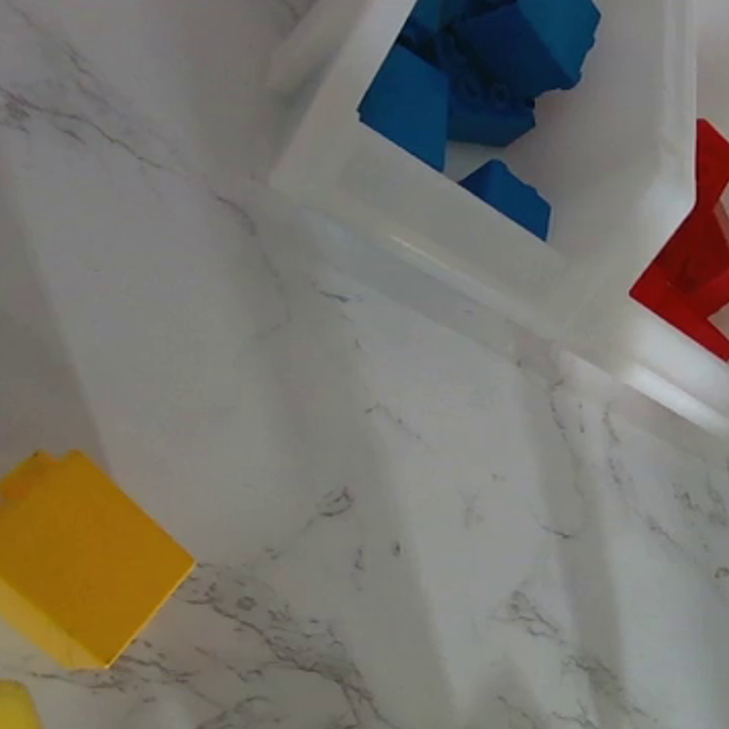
- In a left-to-right mirrored copy of this picture, which half holds the blue brick at (529, 37): left or right?
[A] right
[B] left
- B
- Suppose a gust pushed the blue brick at (529, 37) leftward in the camera's view. Would that bring it nearer to the yellow lego at (62, 554) side to side?
[A] yes
[B] no
- A
- With equal real widths, which would appear narrower in the image: the blue lego at (493, 184) or the yellow lego at (62, 554)?
[A] the blue lego
[B] the yellow lego
- A
- Name the side of the blue lego at (493, 184) where the yellow lego at (62, 554) isn't, right or left.
[A] left
[B] right
- B
